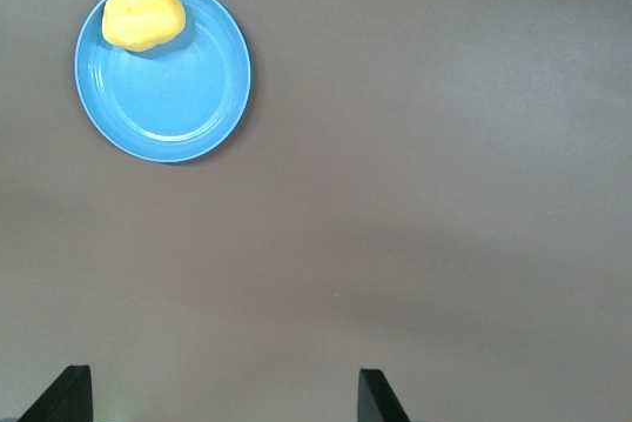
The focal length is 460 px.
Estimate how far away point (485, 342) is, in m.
0.620
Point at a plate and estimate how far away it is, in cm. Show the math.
Pixel: (166, 102)
Endpoints: (75, 69), (250, 69)
Span in pixels = 250 − 75 = 175 px
Physical span ≈ 20.1 cm
Distance = focal length × physical span ÷ span in pixels = 460 × 20.1 ÷ 175 = 52.8 cm
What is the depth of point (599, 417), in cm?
64.9
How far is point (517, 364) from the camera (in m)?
0.628
